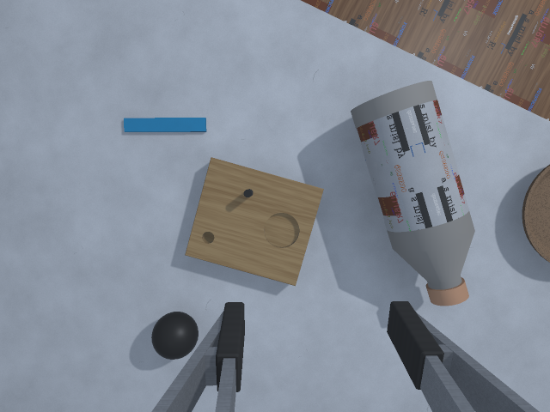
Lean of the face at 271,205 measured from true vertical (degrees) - 90 degrees
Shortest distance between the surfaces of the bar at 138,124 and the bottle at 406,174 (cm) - 13 centimetres
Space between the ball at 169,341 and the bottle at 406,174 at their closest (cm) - 18 centimetres
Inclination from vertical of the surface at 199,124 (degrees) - 90 degrees
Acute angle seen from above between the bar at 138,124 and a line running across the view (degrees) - 0 degrees
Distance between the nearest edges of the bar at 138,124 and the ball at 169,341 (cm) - 16 centimetres
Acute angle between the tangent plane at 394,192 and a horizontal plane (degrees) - 50 degrees
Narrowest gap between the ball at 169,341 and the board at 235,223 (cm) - 5 centimetres
